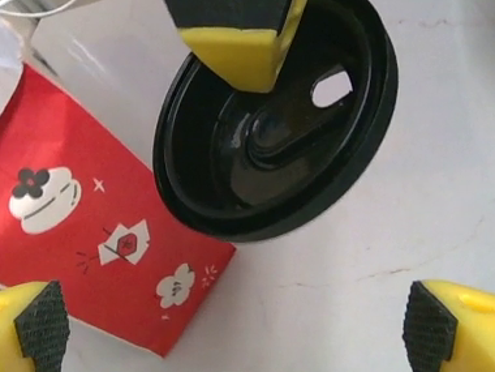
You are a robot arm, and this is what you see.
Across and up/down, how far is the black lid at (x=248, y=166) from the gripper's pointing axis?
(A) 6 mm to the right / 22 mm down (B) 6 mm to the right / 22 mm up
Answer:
(A)
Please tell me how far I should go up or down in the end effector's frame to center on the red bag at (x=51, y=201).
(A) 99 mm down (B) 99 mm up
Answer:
(A)
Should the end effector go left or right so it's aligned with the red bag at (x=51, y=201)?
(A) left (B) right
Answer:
(A)
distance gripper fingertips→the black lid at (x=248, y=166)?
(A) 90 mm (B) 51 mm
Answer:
(A)
